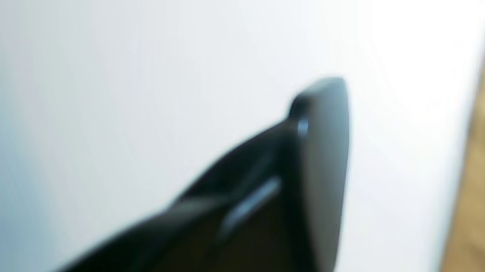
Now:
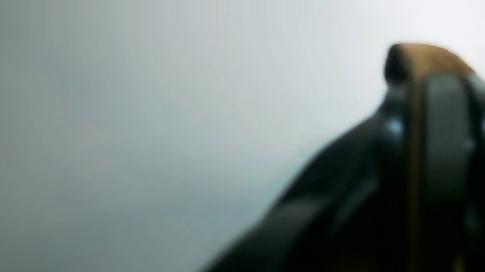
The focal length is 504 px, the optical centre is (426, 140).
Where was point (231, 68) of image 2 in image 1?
[393, 71]
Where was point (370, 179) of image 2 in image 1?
on the gripper
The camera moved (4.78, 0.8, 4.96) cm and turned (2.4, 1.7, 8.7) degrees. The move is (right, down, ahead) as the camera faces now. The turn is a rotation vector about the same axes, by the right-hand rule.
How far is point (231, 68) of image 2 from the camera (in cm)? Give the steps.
Match in image 1: (393, 71)
Lens distortion: small
Corrected for the turn = (393, 71) rotated by (-2.4, -1.7, -8.7) degrees = (370, 99)
Disparity in x = 370 - 231 = 139 px
Pixels from centre = 370 - 426 = -56 px
Depth = (focal length * move right - pixels from centre * move ahead) / disparity = (504 * 4.78 - (-56) * 4.96) / 139 = (2409.12 - (-277.76)) / 139 = 2686.88 / 139 = 19.3 cm
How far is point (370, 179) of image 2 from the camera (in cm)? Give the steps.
Match in image 1: it moves with the camera, so can't triangulate
Estimated depth: about 9.2 cm
